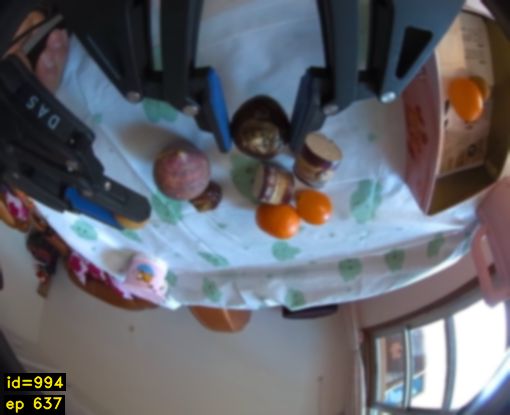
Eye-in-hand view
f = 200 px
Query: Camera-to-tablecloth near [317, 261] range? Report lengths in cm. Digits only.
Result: 31.5
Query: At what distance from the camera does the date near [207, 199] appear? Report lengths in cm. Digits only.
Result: 18.3
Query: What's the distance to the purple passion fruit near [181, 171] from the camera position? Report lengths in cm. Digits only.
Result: 13.5
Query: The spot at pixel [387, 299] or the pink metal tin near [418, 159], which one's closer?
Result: pink metal tin near [418, 159]
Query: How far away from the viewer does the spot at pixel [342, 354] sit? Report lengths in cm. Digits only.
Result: 161.9
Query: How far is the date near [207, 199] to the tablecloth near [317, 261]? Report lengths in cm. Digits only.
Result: 22.9
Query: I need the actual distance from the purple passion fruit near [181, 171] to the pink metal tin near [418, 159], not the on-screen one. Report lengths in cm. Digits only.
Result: 19.8
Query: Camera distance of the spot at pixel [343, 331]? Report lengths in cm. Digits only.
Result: 181.8
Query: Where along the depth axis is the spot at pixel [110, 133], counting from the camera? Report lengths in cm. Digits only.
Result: 14.4
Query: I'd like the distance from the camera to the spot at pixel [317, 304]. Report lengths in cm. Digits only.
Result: 34.4
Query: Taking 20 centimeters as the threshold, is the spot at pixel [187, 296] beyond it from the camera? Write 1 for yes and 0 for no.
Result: 1
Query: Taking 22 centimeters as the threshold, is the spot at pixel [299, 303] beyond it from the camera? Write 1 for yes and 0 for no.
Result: 1
